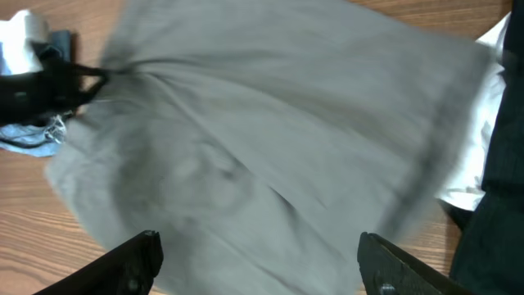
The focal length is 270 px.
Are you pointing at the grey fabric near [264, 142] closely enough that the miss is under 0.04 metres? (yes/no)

no

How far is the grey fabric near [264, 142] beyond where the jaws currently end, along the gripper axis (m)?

0.254

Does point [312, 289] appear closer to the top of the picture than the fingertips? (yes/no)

no

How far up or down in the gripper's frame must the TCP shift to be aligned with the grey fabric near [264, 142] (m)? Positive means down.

0.072

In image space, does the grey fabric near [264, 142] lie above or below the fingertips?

above

